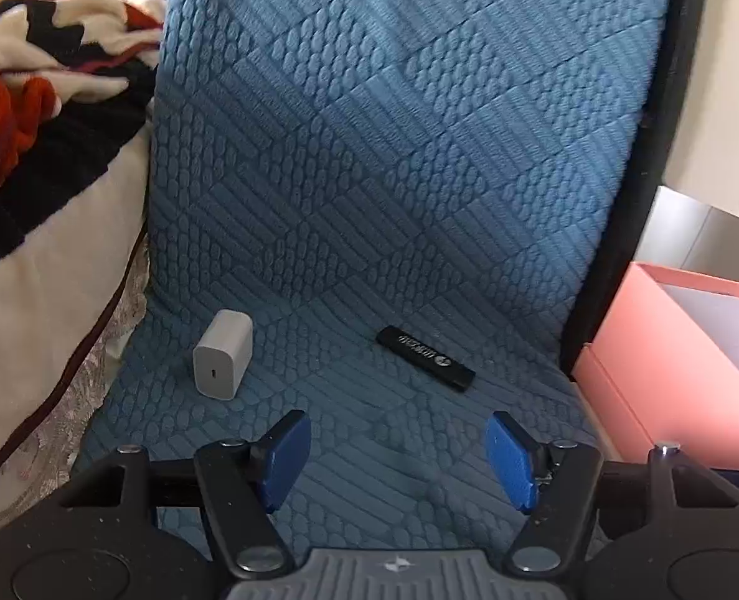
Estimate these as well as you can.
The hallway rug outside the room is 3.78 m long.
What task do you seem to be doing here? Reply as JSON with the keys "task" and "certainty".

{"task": "possibly picking up one of the small items lying on the blue fabric", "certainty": "low"}

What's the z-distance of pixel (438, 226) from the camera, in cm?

35.6

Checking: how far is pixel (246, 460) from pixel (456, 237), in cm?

29.4

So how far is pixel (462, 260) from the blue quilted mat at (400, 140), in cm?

11.2

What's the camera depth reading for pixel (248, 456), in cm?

9.7

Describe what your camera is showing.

A gripper with two blue-padded fingers faces a blue quilted fabric surface holding a small white block-like object and a thin black item with pale lettering, with a pink box to the right and a patterned blanket to the left.

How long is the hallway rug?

3.78 m

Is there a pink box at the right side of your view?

Yes, there is.

